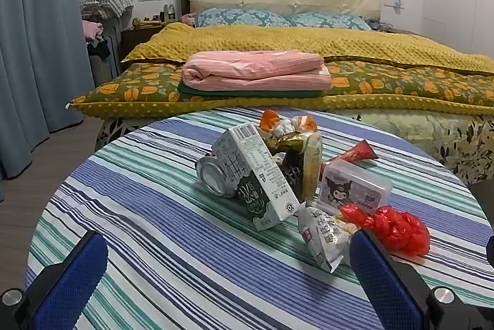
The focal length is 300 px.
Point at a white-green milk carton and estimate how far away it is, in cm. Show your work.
Pixel: (259, 177)
Edge pixels: (226, 130), (280, 221)
Span in the image = √((280 - 226)² + (221 - 130)²) = 106 px
Physical span ≈ 11.7 cm
Depth = focal length × physical span / span in the image = 300 × 11.7 / 106 = 33.1 cm
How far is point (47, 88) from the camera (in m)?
1.575
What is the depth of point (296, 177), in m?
0.380
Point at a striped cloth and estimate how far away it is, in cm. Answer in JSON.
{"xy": [181, 314], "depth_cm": 25.1}
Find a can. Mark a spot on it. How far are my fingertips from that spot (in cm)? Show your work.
Where the fingertips would meet: pixel (228, 230), depth ≈ 13.1 cm
Can: pixel (212, 173), depth ≈ 39.3 cm
Forward = object depth - fingertip depth = 39.3 - 13.1 = 26.2 cm
Right of the fingertips ≈ -2.0 cm
Down from the fingertips ≈ -0.6 cm
Total distance = √(forward² + right² + down²) = √(26.2² + (-2.0)² + (-0.6)²) = 26.3 cm
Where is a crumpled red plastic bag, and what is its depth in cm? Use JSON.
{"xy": [390, 228], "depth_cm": 29.6}
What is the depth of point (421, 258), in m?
0.290
